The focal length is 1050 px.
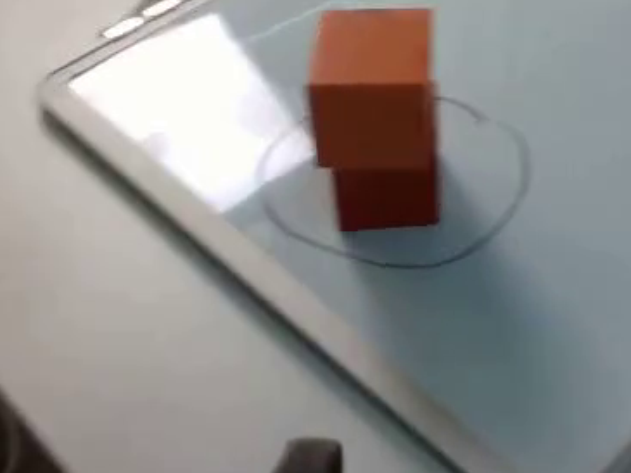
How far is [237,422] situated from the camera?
0.456 metres

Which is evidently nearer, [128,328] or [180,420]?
[180,420]

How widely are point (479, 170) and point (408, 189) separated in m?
0.061

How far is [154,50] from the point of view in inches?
24.60

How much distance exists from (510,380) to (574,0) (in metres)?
0.272

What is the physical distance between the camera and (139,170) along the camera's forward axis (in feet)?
1.830

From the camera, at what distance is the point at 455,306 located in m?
0.480

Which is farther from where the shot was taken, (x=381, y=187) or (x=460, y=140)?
(x=460, y=140)

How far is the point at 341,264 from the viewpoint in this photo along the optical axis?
50.3 cm

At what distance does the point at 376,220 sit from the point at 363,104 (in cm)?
8.3

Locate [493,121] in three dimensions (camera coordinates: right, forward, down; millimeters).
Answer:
(95, 557, -62)

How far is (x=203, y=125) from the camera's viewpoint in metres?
0.577

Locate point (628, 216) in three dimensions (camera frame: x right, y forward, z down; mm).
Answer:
(152, 505, -10)

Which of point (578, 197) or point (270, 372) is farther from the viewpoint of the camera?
point (578, 197)

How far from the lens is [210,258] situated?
0.518 m

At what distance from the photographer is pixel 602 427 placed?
43.3 centimetres

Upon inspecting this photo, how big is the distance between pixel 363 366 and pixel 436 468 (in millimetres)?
57

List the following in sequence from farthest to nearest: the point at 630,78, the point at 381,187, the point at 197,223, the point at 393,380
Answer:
the point at 630,78 > the point at 197,223 > the point at 381,187 > the point at 393,380

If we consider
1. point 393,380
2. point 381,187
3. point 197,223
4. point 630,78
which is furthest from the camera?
point 630,78

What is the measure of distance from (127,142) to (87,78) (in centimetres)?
6.4

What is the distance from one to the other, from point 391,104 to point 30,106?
256mm

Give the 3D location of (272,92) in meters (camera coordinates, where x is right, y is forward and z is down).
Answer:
(-0.024, 0.590, -0.081)

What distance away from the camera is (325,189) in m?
0.537
